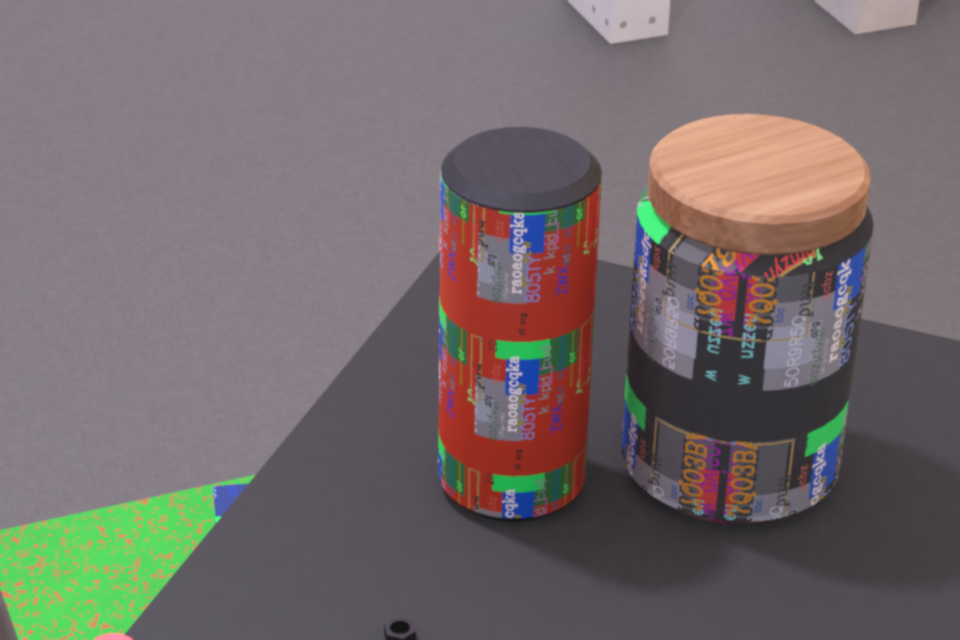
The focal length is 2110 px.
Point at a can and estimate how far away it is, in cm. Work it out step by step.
Position in the image: (516, 320)
Opposite edges: (510, 521), (523, 127)
Span in the image = √((523 − 510)² + (521 − 127)²) = 394 px
Actual span ≈ 13.9 cm
Distance = focal length × actual span ÷ span in the image = 2110 × 13.9 ÷ 394 = 74.4 cm
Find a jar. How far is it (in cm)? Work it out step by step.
Position in the image: (745, 316)
Opposite edges: (713, 521), (769, 116)
Span in the image = √((769 − 713)² + (521 − 116)²) = 409 px
Actual span ≈ 14.3 cm
Distance = focal length × actual span ÷ span in the image = 2110 × 14.3 ÷ 409 = 73.8 cm
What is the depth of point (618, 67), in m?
3.177
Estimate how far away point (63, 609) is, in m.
1.191
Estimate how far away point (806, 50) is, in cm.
323.6
